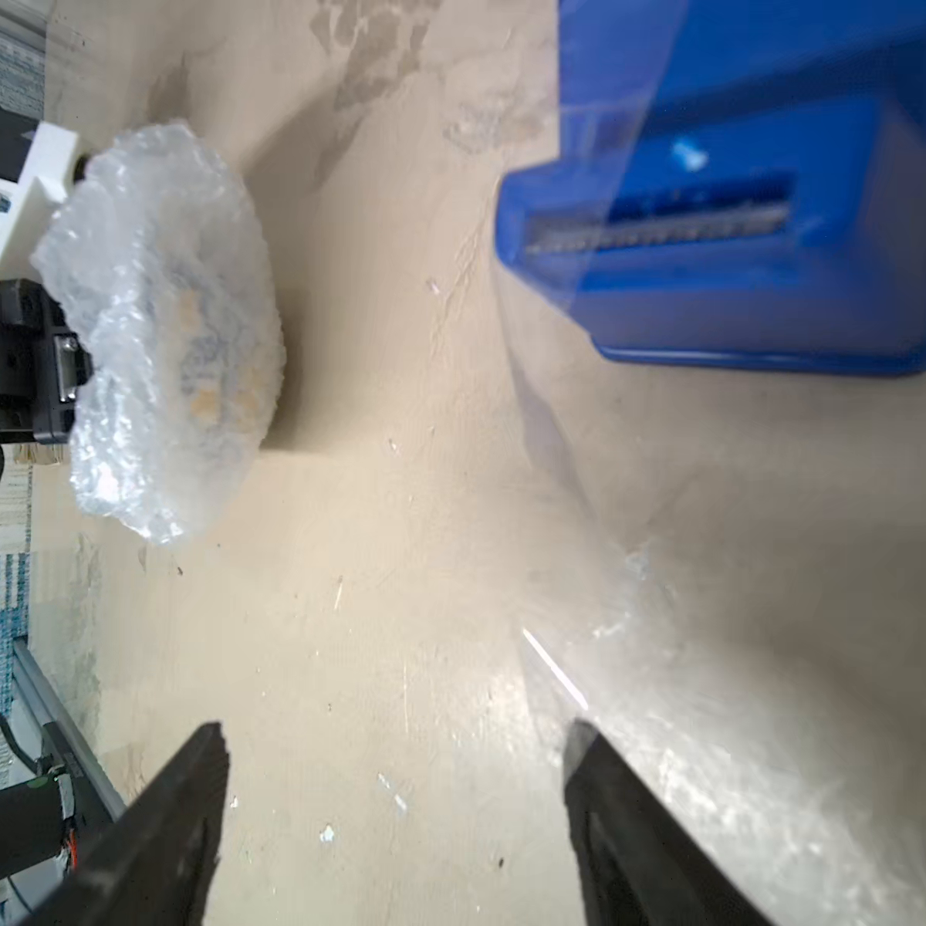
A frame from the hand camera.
gripper to the bubble wrap @ column 153, row 255 move?? left right up down fwd back
[A] right 70 mm; up 70 mm; forward 94 mm
[B] right 70 mm; down 70 mm; forward 94 mm
[C] left 70 mm; up 70 mm; forward 94 mm
[D] left 70 mm; down 70 mm; forward 94 mm
Answer: [C] left 70 mm; up 70 mm; forward 94 mm
